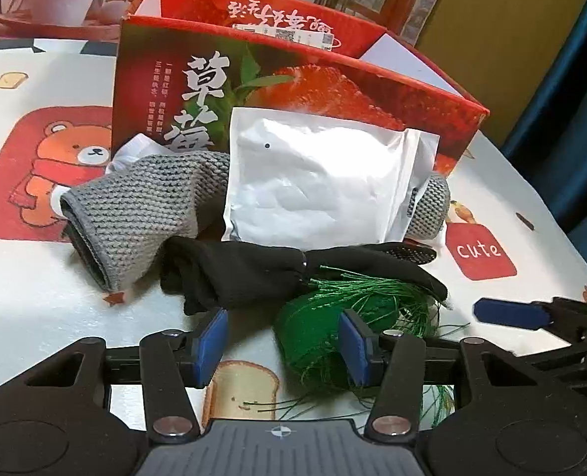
quick q: the spot at 524,146 farther from cam than the spot at 481,169? Return JSON. -> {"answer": true}
depth from camera for the spot at 148,76
(Unit: cm) Return JSON. -> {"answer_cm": 19.5}
Estimate the distance from the camera to the spot at 44,51. (Unit: cm) Return JSON. -> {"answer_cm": 35.5}
Is the camera closer to the spot at 22,3 than to the spot at 485,126? Return JSON. -> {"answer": true}
What distance separates the spot at 485,126 from the spot at 481,169 (cm)? Return JSON. -> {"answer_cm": 29.3}
Estimate how far from the lens the spot at 553,241 is. (Unit: cm) Return JSON. -> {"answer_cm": 43.0}
